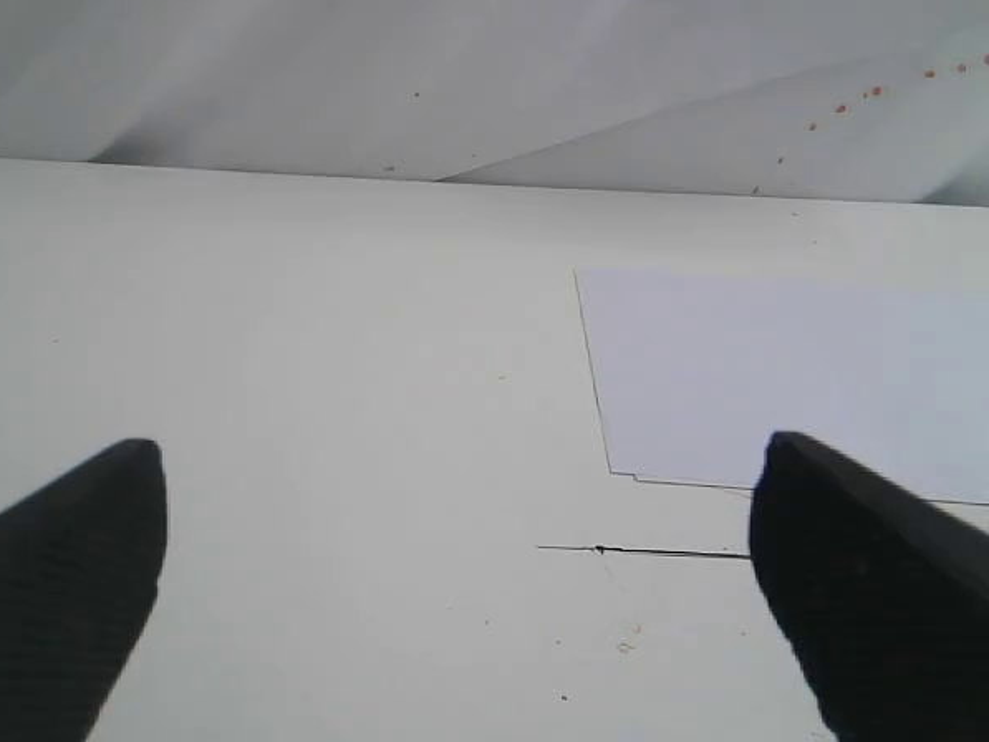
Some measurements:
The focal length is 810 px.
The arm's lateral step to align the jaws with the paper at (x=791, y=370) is 198 mm to the right.
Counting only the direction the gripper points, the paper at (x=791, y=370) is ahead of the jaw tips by 346 mm.
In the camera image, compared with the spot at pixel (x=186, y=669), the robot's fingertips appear higher.
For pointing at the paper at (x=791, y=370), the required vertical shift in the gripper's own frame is down.
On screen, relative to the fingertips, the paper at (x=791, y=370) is higher.
